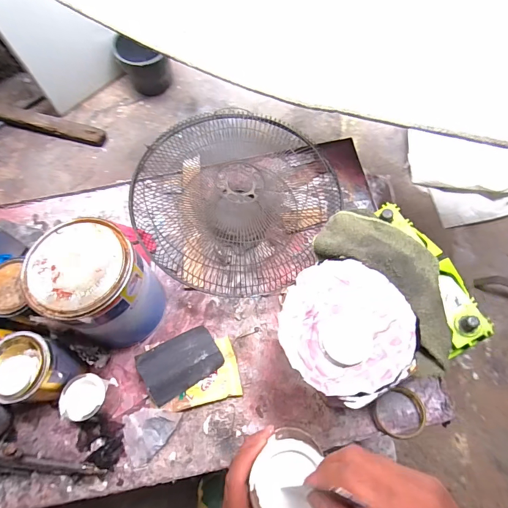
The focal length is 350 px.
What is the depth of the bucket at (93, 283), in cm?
61.4
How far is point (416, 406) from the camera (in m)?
0.586
